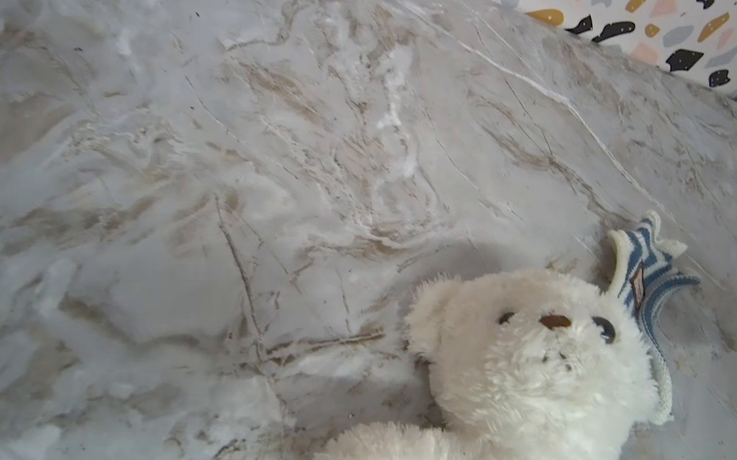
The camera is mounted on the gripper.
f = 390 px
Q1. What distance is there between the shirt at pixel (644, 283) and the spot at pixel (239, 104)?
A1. About 38.1 centimetres.

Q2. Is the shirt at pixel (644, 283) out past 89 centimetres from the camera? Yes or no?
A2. no

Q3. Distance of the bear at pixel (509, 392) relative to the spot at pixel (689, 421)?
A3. It's about 27.3 centimetres.

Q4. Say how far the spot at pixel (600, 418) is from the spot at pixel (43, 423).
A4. Estimated: 26.5 centimetres.

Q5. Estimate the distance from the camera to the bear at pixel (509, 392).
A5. 18.0 centimetres from the camera.

